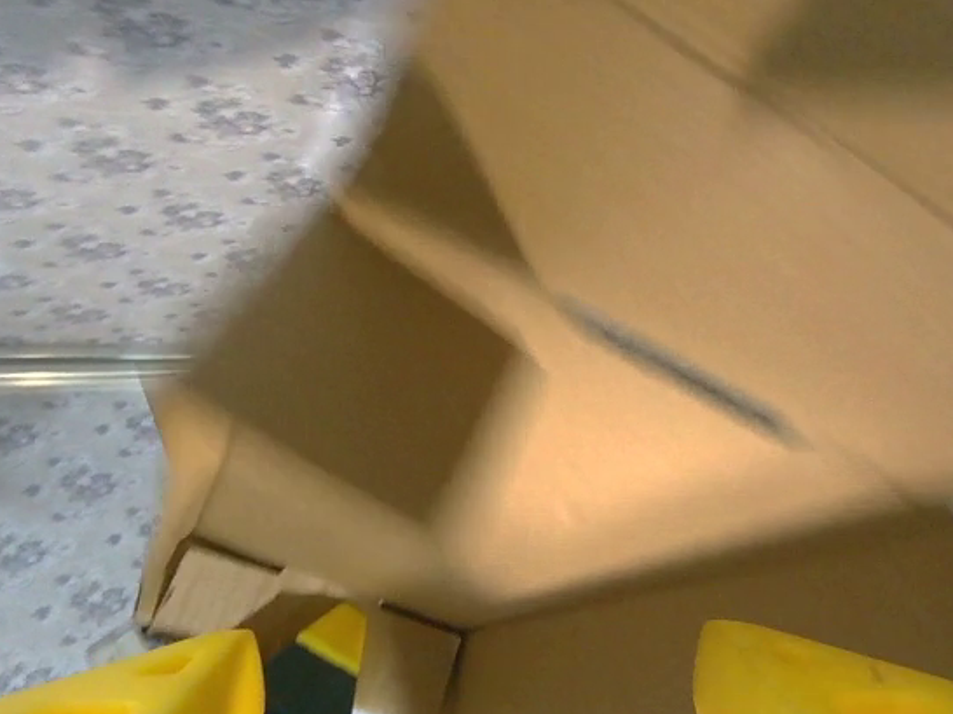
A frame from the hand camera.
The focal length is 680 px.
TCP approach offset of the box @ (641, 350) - 7 cm
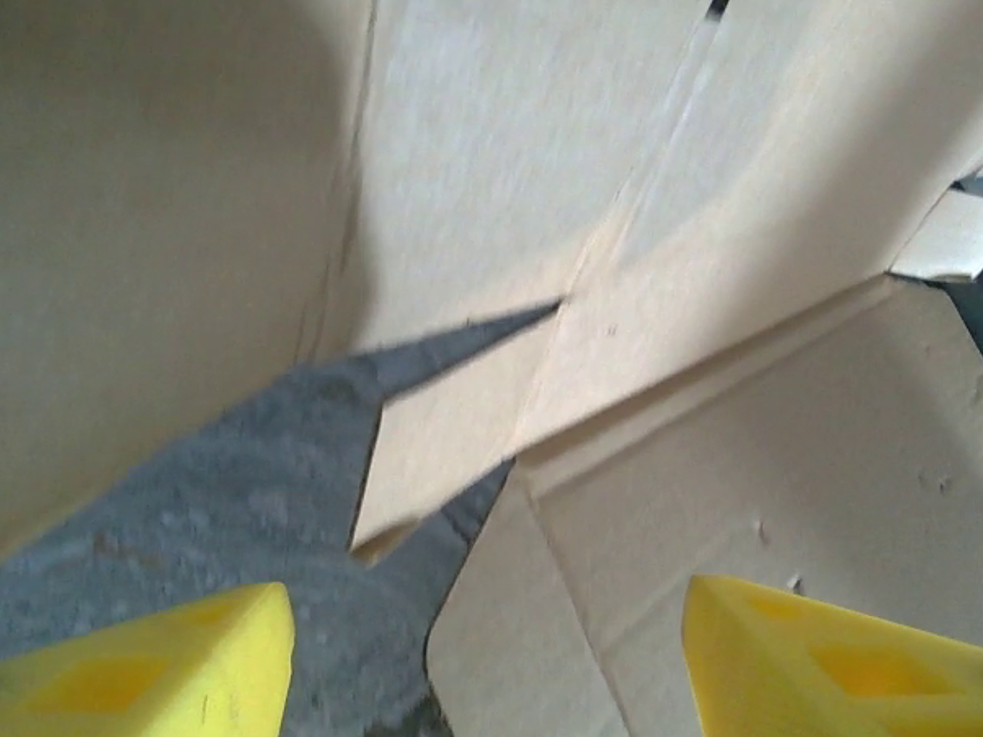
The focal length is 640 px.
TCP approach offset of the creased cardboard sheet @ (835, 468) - 15 cm
